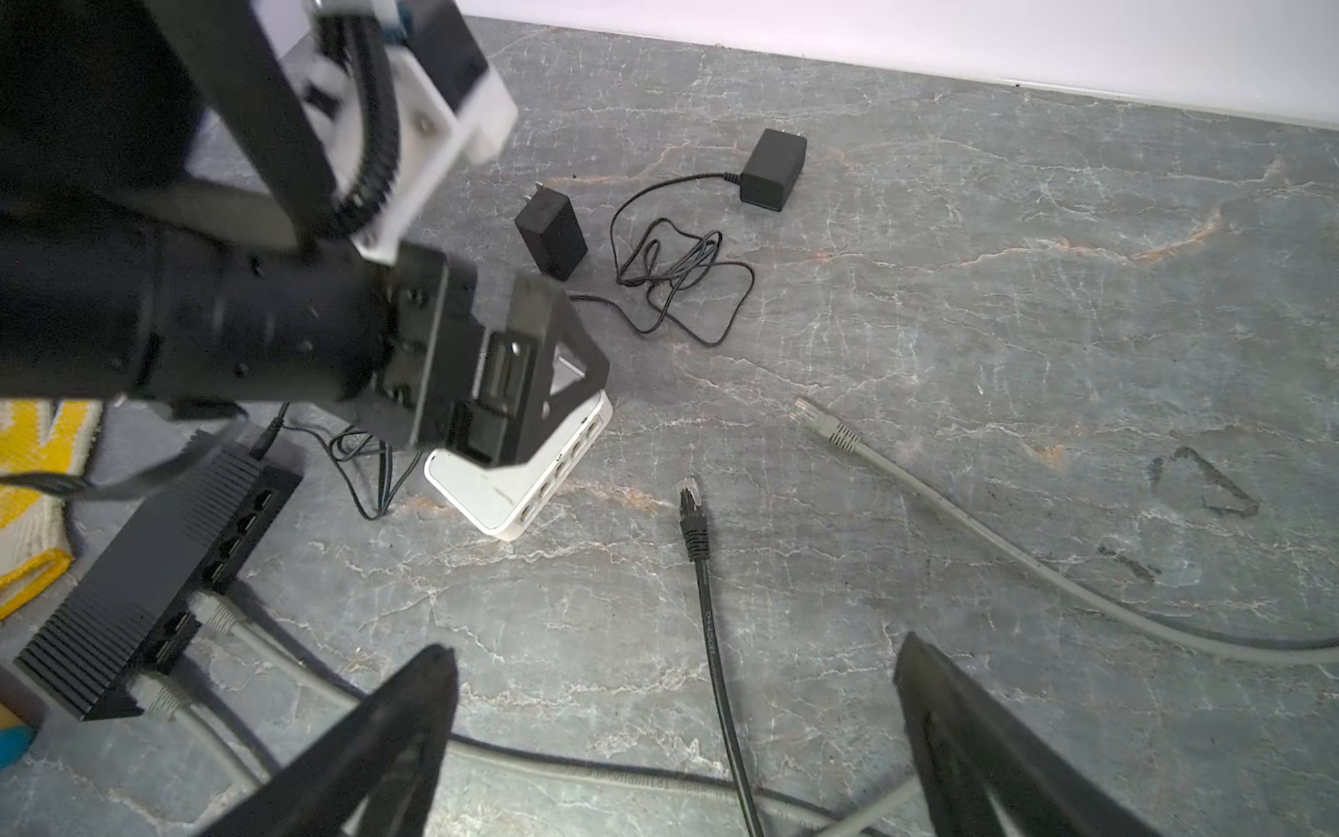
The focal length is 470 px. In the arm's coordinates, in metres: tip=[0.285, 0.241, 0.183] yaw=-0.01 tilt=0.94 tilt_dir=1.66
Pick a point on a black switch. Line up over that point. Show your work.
Black switch: pixel (159, 572)
Where the gripper would land: (712, 659)
Error right in the picture: about -0.319 m
Error up in the picture: about 0.044 m
Picture right, in the arm's axes = (cos(yaw), sin(yaw)) = (cos(-0.01), sin(-0.01)) = (1.000, -0.010)
Picture up, in the arm's axes = (-sin(yaw), cos(yaw)) = (0.010, 1.000)
Move = error right * picture right + error up * picture up = -0.319 * (1.000, -0.010) + 0.044 * (0.010, 1.000) = (-0.319, 0.047) m
Target = tip + move = (0.285, 0.241) + (-0.319, 0.047) = (-0.034, 0.288) m
Length of the move = sqrt((-0.319)^2 + 0.047^2) = 0.322 m
Already lined up (within 0.02 m)? 0.322 >= 0.02, so no
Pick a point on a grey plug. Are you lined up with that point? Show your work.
Grey plug: pixel (821, 424)
Where the gripper would land: (712, 659)
Error right in the picture: about 0.070 m
Error up in the picture: about 0.117 m
Picture right, in the arm's axes = (cos(yaw), sin(yaw)) = (cos(-0.01), sin(-0.01)) = (1.000, -0.010)
Picture up, in the arm's axes = (-sin(yaw), cos(yaw)) = (0.010, 1.000)
Move = error right * picture right + error up * picture up = 0.070 * (1.000, -0.010) + 0.117 * (0.010, 1.000) = (0.071, 0.116) m
Target = tip + move = (0.285, 0.241) + (0.071, 0.116) = (0.356, 0.357) m
Length of the move = sqrt(0.071^2 + 0.116^2) = 0.136 m
Lined up (within 0.02 m)? 0.136 >= 0.02, so no
